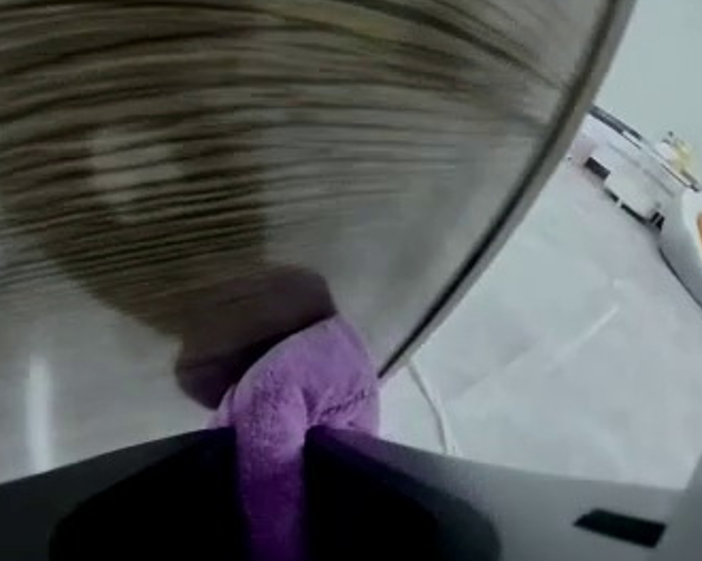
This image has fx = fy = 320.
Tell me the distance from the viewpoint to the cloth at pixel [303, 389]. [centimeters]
Around 9.9 cm.

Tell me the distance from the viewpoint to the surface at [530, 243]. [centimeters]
Around 111.9 cm.

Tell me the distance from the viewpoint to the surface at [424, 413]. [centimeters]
Around 52.3 cm.

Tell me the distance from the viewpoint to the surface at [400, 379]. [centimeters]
Around 55.1 cm.

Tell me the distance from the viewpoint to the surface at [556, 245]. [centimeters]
Around 120.5 cm.

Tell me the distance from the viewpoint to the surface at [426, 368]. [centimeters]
Around 58.6 cm.

